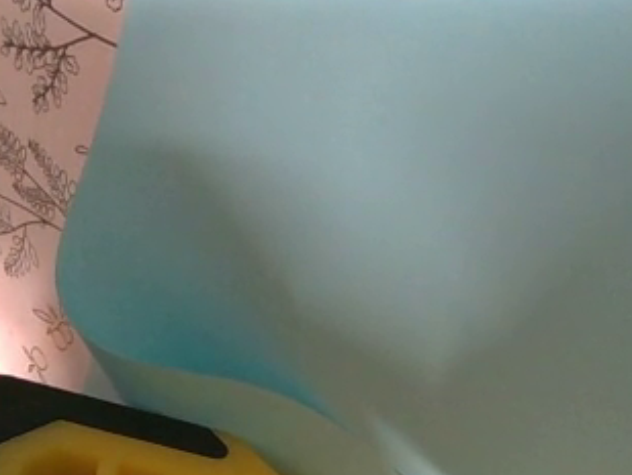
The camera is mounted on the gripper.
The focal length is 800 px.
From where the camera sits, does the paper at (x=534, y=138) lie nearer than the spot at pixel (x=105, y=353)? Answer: yes
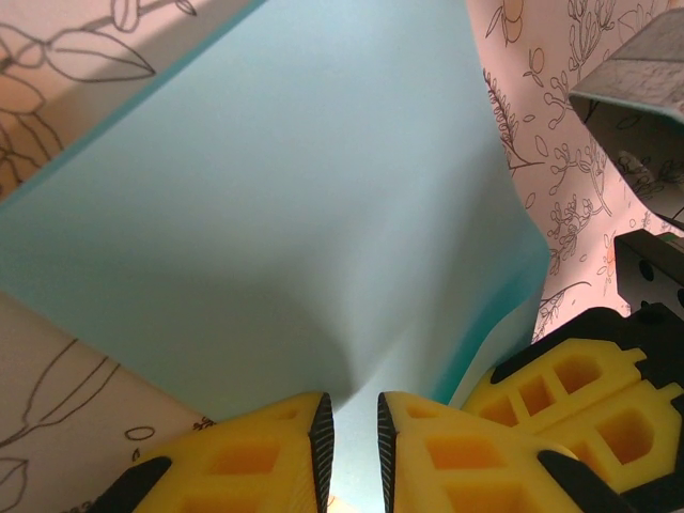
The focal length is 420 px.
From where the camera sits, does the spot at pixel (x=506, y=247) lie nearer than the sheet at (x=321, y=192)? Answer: no
